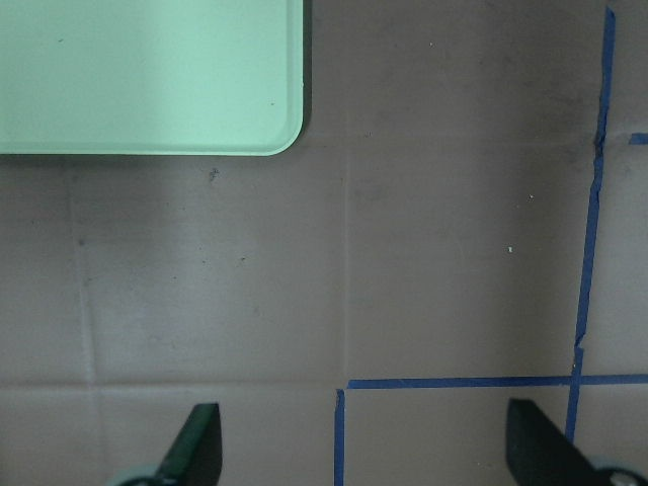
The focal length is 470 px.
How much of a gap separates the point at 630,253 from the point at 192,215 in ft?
1.359

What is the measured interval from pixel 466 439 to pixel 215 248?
31.9 centimetres

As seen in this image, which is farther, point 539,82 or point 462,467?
point 462,467

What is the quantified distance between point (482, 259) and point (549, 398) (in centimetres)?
16.5

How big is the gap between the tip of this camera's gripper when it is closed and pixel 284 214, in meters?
0.289

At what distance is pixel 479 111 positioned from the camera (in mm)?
419

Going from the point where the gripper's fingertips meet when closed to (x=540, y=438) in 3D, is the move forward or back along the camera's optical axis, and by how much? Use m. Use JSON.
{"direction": "back", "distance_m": 0.038}

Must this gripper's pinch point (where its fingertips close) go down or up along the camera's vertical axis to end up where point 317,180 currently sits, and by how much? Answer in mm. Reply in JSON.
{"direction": "up", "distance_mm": 116}

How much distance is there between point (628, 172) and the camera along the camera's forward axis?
1.418 ft

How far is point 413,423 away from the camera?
476 millimetres

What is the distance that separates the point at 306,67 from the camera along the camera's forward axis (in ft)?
1.335

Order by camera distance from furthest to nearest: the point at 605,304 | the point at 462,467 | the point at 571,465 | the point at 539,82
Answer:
the point at 462,467, the point at 605,304, the point at 539,82, the point at 571,465

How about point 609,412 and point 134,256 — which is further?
point 609,412

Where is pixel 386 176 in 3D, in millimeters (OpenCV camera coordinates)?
(55, -62, 428)

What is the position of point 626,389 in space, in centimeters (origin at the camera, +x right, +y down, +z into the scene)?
(30.6, 14.7, 47.6)

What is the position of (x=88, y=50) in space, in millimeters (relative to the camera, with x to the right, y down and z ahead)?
(-201, -165, 398)

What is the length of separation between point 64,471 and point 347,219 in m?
0.384

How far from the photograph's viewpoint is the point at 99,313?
44.5cm

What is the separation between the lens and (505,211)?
0.437 m

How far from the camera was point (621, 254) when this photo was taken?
0.448 meters

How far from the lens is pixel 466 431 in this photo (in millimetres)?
480

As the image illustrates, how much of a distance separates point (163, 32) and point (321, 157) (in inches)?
6.68

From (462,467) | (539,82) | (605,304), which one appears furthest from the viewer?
(462,467)

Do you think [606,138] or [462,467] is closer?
[606,138]

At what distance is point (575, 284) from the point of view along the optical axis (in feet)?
1.484

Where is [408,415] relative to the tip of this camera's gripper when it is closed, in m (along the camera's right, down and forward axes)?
(0.072, 0.115, 0.314)

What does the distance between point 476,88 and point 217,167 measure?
0.790ft
